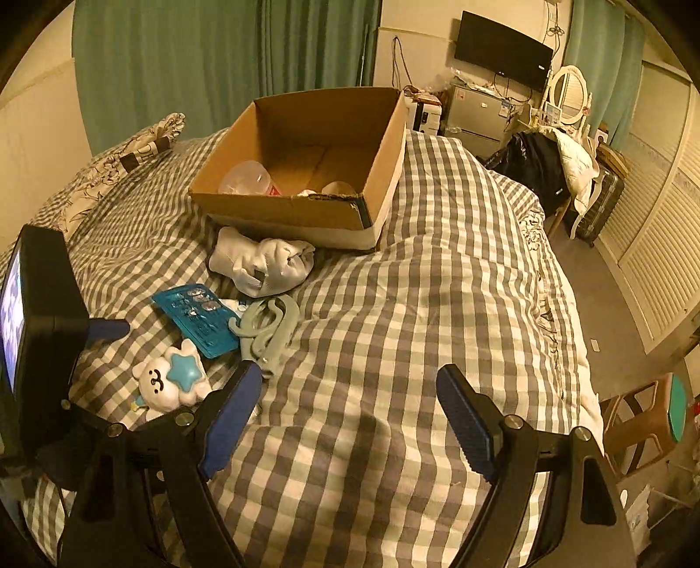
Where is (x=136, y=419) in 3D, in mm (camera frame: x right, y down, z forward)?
(-170, 101, 145)

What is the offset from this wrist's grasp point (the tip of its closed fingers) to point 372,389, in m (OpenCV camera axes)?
(0.013, 0.025, 0.034)

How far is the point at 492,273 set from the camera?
0.710 ft

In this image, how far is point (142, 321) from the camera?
196 mm

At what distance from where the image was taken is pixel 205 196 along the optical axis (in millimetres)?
253

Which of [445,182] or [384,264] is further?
[445,182]

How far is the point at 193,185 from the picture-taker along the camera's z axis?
0.263m

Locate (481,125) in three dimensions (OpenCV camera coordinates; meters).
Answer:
(0.849, -1.085, 1.348)

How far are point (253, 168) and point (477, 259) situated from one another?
0.261 metres

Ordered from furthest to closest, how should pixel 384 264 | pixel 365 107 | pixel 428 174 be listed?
1. pixel 428 174
2. pixel 365 107
3. pixel 384 264

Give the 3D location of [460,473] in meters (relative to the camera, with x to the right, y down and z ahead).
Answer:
(0.061, 0.100, 0.114)

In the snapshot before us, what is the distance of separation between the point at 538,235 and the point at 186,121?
5.295 ft

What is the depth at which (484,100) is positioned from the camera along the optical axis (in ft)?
3.993

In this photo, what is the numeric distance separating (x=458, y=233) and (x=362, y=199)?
4.77 inches

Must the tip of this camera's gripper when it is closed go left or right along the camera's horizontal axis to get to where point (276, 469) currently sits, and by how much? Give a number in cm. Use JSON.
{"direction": "left", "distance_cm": 3.9}

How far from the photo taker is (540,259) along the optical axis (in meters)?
0.381

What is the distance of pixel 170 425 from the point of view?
0.063m

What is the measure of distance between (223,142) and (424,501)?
409mm

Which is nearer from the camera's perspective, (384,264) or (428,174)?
(384,264)

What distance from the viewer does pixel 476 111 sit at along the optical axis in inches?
50.57

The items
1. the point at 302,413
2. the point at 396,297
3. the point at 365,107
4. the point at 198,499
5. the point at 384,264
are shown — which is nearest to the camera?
the point at 198,499

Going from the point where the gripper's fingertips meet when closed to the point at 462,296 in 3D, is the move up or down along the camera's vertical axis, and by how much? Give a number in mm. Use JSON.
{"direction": "up", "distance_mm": 33}

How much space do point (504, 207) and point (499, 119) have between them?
1628mm

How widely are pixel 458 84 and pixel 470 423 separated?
1.943 metres

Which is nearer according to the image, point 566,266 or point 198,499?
point 198,499

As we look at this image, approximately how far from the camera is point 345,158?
36.0 centimetres

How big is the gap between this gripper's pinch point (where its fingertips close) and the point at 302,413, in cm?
4.7
